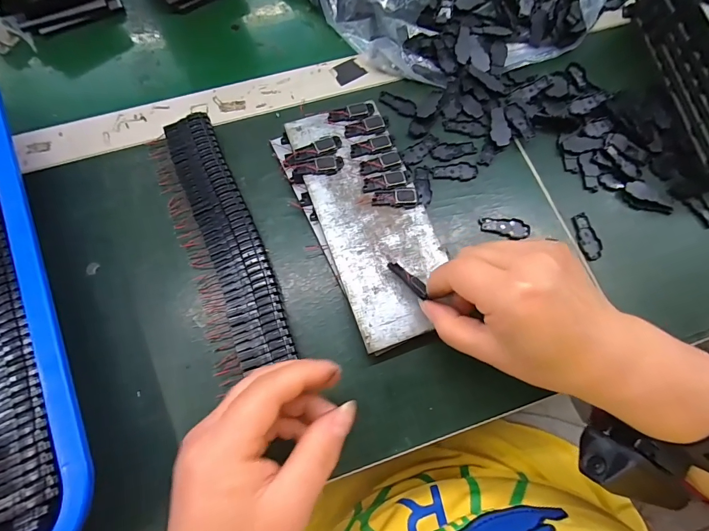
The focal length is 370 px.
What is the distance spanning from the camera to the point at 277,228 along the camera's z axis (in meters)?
0.296

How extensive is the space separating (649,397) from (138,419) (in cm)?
30.4

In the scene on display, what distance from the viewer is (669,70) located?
0.342m

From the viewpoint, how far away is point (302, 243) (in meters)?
0.291

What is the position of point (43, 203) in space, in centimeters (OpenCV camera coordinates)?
(-24.3, -4.8, 28.8)

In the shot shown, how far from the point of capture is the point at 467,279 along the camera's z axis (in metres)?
0.204

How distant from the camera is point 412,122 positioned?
0.326m

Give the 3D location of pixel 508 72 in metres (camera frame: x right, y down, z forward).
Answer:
(0.144, -0.182, 0.346)

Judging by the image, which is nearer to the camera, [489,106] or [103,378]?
[103,378]

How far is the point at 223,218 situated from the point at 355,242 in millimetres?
102

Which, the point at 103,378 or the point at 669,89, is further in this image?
the point at 669,89

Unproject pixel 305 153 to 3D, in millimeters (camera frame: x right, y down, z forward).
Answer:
(-39, -89, 294)

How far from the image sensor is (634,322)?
20.5cm

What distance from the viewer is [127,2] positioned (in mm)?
384

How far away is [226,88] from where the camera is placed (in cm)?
33.9

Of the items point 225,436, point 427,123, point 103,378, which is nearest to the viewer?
point 225,436

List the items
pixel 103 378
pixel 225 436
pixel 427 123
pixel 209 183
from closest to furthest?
1. pixel 225 436
2. pixel 103 378
3. pixel 209 183
4. pixel 427 123

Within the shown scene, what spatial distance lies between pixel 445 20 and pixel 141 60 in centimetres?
29.7

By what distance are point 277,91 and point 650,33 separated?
1.200ft

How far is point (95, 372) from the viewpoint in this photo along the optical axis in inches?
9.77

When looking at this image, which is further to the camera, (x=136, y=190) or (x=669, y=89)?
(x=669, y=89)

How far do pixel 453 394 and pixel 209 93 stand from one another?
327mm

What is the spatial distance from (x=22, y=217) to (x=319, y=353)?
0.710 feet
